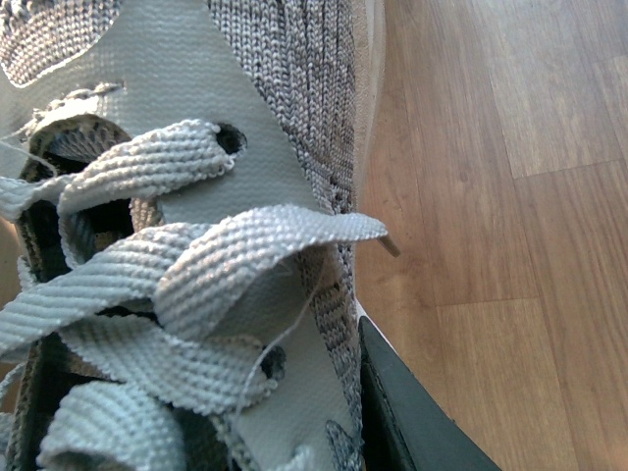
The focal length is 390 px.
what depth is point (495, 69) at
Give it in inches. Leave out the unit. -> 19.6
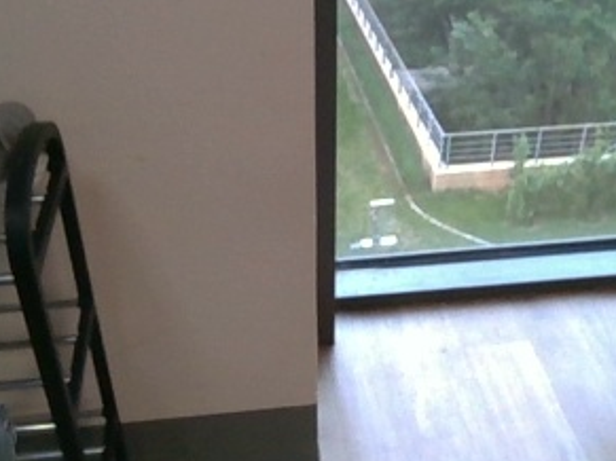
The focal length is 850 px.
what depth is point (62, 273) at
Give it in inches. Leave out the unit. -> 29.5
